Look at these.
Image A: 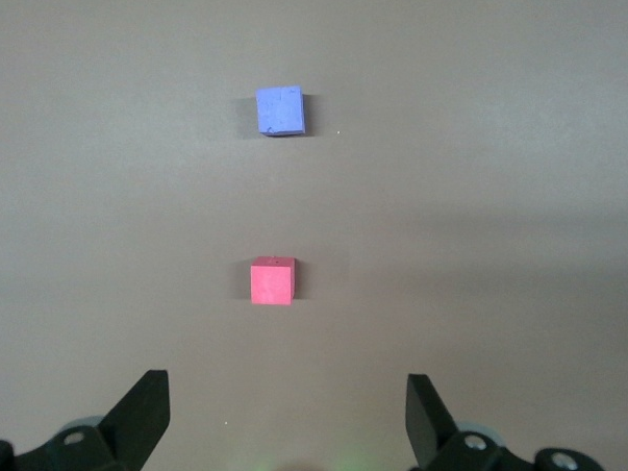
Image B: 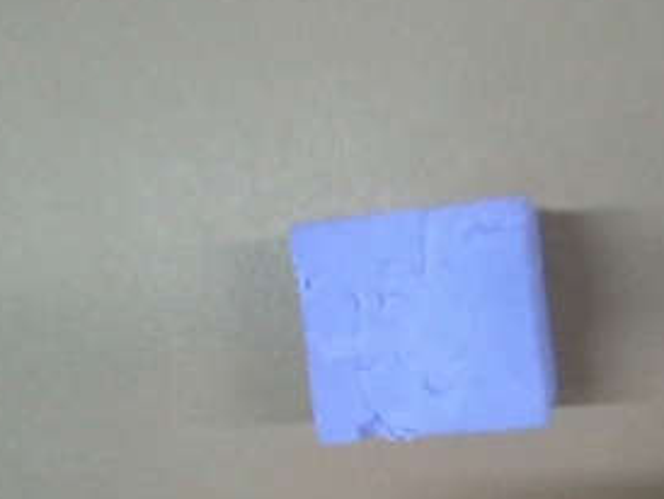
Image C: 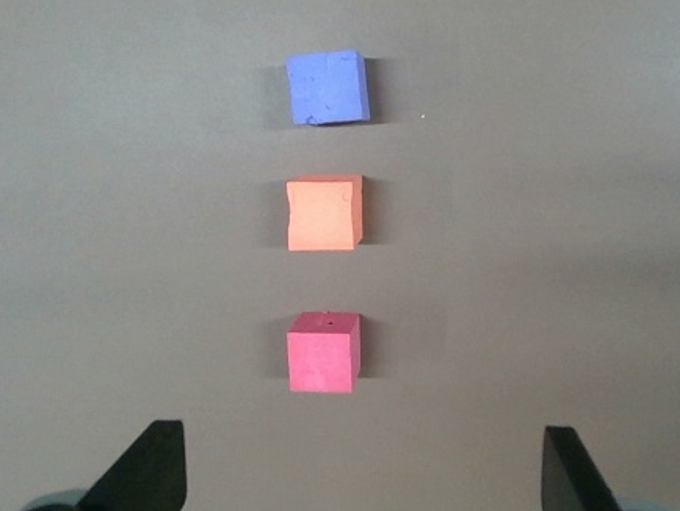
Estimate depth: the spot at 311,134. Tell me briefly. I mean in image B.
About 30.4 centimeters.
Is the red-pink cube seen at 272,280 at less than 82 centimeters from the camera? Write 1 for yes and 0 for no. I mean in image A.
1
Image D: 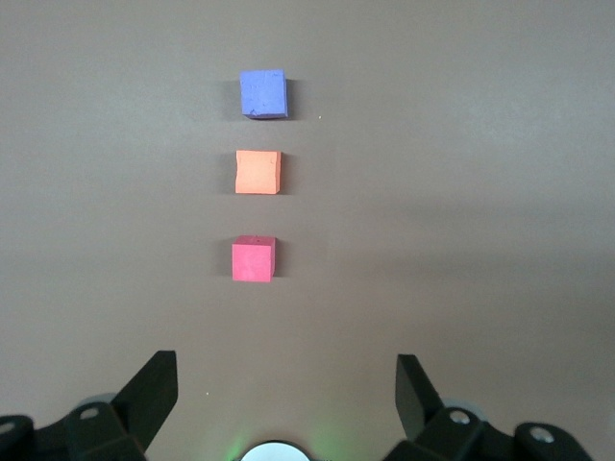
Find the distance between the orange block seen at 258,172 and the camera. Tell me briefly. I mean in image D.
I'd say 54.3 centimeters.
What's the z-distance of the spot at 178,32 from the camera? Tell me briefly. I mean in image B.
Looks like 31.4 centimeters.
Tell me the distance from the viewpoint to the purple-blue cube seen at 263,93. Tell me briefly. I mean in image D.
The purple-blue cube seen at 263,93 sits about 52.2 centimeters away.
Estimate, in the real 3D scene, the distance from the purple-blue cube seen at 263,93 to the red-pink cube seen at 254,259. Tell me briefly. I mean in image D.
I'd say 24.3 centimeters.
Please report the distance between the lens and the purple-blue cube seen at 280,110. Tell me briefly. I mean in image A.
I'd say 55.6 centimeters.
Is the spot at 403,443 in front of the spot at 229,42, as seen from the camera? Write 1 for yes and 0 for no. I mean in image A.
0
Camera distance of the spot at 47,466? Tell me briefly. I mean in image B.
About 33.1 centimeters.
